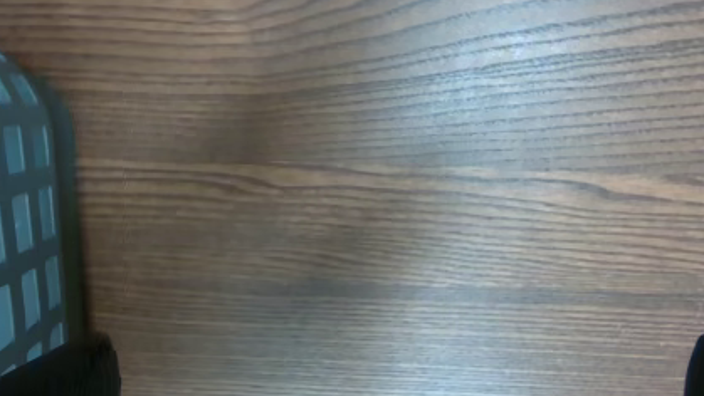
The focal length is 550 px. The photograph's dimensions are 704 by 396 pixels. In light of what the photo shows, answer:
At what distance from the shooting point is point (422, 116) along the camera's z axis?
1.027ft

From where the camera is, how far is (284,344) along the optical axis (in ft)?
1.124

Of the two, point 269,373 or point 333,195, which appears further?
point 269,373

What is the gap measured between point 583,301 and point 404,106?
0.162 metres

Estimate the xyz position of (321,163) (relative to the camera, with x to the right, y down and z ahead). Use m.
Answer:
(-0.017, -0.020, 0.322)

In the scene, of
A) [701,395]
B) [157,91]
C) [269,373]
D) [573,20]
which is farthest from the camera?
[269,373]

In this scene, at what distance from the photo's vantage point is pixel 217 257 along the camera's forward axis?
0.335 meters

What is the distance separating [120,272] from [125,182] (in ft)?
0.182

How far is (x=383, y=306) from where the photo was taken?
33.5 centimetres

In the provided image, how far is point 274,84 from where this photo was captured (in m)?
0.316

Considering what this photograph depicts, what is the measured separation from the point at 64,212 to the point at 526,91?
268 mm

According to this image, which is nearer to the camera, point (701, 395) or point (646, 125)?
point (701, 395)

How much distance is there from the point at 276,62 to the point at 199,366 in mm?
191

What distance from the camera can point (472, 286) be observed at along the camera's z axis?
0.329m

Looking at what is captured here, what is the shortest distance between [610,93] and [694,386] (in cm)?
25.7

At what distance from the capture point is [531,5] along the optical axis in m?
0.298

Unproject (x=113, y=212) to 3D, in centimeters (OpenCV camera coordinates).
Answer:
(-14.0, 0.8, 33.4)

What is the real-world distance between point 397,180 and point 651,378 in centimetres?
20.3

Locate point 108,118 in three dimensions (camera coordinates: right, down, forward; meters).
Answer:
(-0.141, -0.047, 0.325)

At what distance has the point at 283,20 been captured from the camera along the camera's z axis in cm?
30.9

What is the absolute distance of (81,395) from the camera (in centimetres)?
8.3

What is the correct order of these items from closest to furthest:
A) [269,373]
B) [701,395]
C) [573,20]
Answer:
[701,395] < [573,20] < [269,373]
